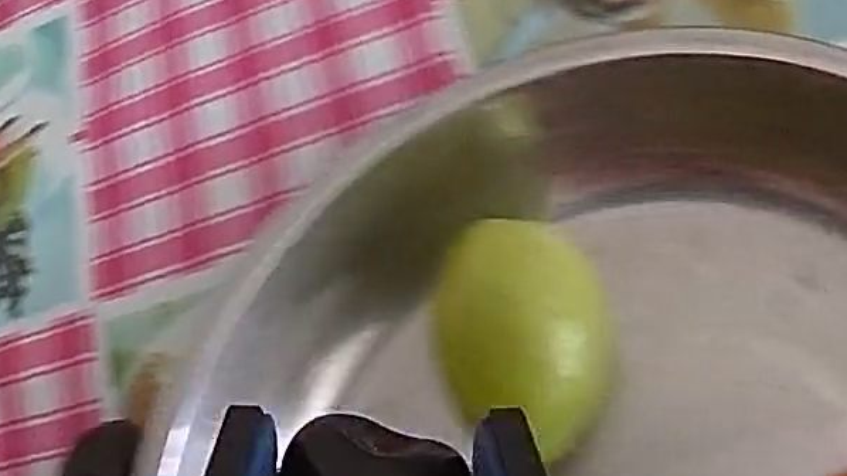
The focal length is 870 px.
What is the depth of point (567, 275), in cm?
18.0
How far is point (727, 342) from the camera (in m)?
0.192
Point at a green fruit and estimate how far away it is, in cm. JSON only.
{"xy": [526, 332], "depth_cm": 17.7}
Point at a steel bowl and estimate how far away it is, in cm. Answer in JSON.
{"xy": [840, 275], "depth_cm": 18.7}
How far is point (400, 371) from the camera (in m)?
0.213
